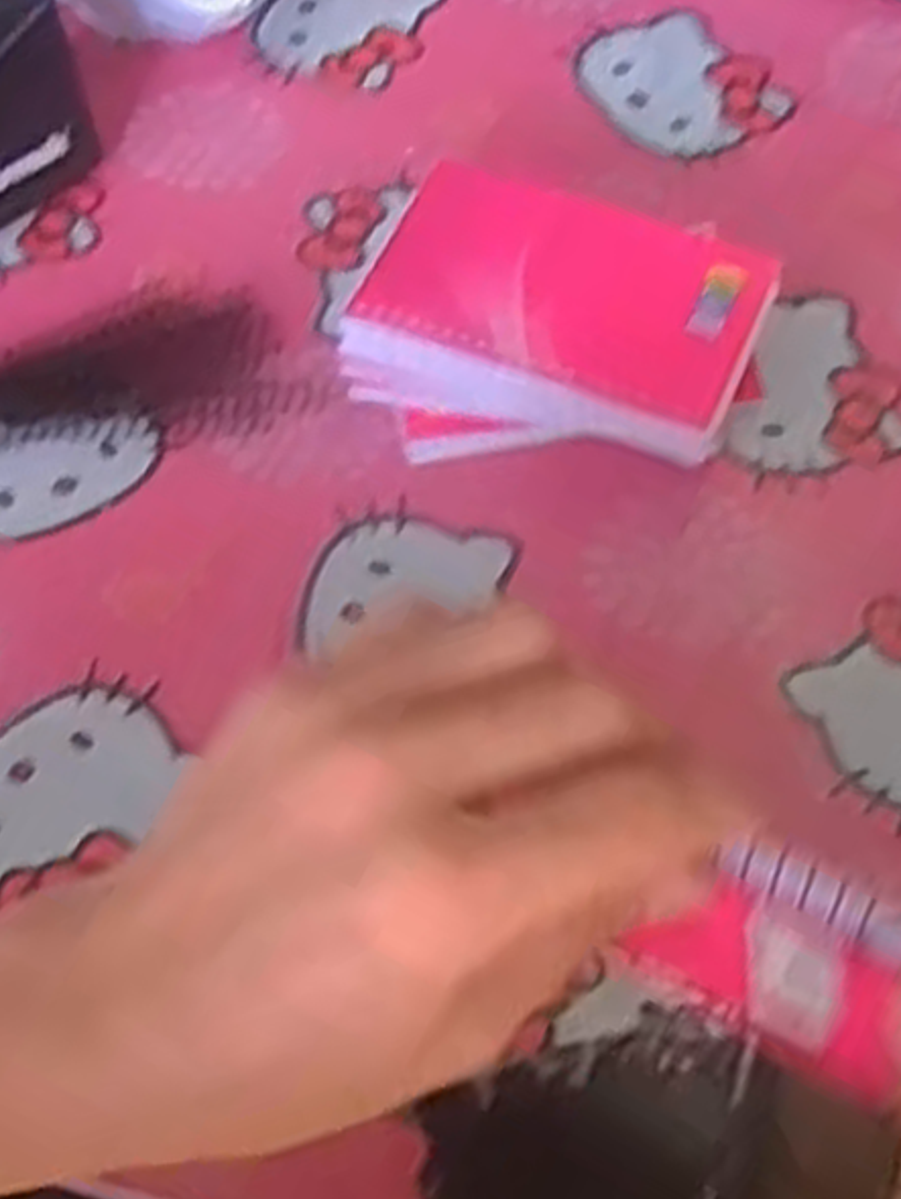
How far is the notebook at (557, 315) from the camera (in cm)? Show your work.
Endpoints: (362, 279), (738, 393)
Actual size ~ 13.4 cm
Size in pixels = sqrt((738 - 362)**2 + (393 - 279)**2) = 393 px
Focal length ~ 1580 px
Depth = focal length * actual size / size in pixels = 1580 * 13.4 / 393 = 53.9 cm
